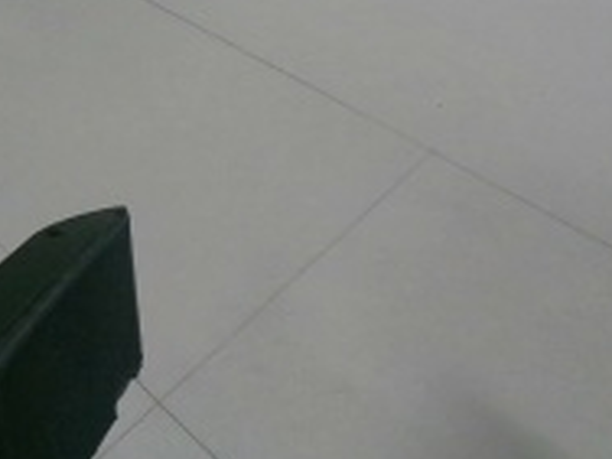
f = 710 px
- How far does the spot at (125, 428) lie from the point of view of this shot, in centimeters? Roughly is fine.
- about 15 cm
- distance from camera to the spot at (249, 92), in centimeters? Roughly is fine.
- about 21 cm
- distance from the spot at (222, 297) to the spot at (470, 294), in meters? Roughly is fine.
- about 0.06 m
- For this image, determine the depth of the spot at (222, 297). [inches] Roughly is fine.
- about 7 in
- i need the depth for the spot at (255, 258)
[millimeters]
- about 175 mm
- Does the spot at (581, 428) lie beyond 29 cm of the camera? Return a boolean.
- false
